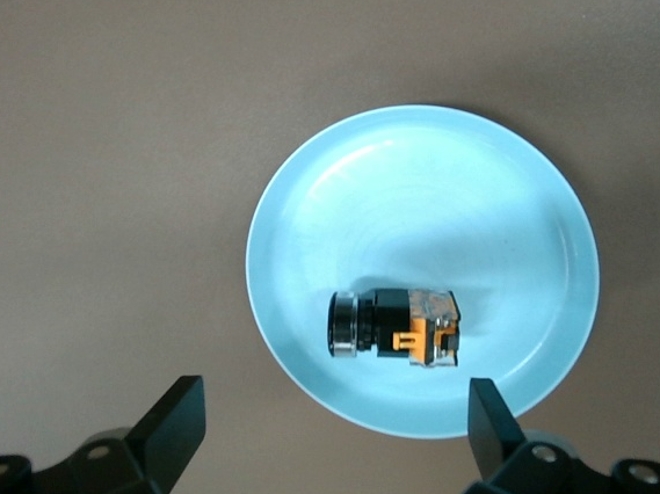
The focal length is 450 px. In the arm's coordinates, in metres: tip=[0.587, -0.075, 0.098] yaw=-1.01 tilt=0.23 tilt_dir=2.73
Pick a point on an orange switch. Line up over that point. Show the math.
Orange switch: pixel (396, 325)
Going straight down, the gripper lands at: (369, 326)
Offset right in the image ≈ 0.014 m
Offset up in the image ≈ 0.002 m
Image right, in the arm's axes = (cos(yaw), sin(yaw)) = (cos(-1.01), sin(-1.01)) = (0.532, -0.847)
Image up, in the arm's axes = (-sin(yaw), cos(yaw)) = (0.847, 0.532)
Move = offset right * image right + offset up * image up = 0.014 * (0.532, -0.847) + 0.002 * (0.847, 0.532) = (0.009, -0.011) m
Goal = tip + move = (0.587, -0.075) + (0.009, -0.011) = (0.596, -0.086) m
Length of the move = sqrt(0.009^2 + (-0.011)^2) = 0.014 m
Lined up before the move (within 0.02 m)? 0.014 < 0.02, so yes
